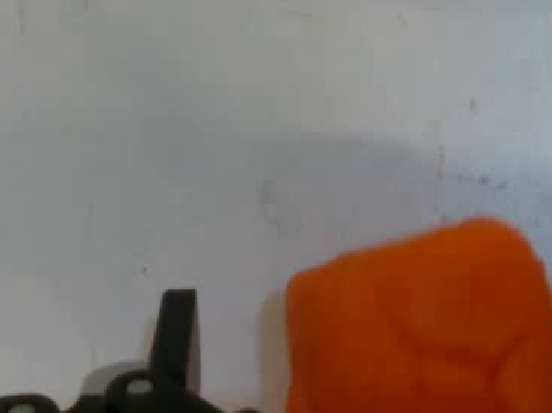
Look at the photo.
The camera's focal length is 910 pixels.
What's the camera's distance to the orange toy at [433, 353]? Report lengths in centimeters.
Around 17.0 centimeters
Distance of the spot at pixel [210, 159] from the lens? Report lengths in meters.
Around 0.233 meters
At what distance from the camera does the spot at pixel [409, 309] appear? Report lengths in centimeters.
Around 17.3 centimeters
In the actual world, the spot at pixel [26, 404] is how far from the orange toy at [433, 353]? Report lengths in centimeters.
Around 7.7 centimeters
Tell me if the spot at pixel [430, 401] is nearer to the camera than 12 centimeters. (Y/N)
N
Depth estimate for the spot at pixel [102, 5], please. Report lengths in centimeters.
Around 23.9 centimeters
